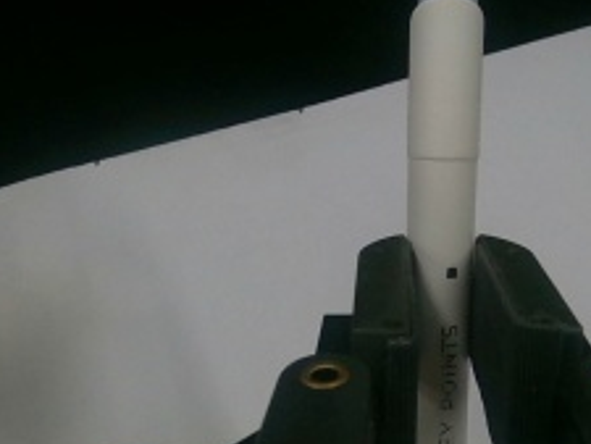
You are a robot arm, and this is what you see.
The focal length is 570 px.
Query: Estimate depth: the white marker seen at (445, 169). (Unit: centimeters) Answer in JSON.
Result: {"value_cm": 9.3}
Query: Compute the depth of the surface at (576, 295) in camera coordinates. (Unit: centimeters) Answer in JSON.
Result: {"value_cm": 25.8}
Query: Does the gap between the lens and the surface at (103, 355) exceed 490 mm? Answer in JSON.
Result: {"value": false}
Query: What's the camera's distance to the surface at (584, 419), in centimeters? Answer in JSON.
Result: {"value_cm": 6.0}
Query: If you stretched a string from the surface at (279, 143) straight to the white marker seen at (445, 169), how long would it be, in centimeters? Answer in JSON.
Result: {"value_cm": 27.5}
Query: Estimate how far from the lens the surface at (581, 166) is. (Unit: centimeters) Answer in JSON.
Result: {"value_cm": 31.8}
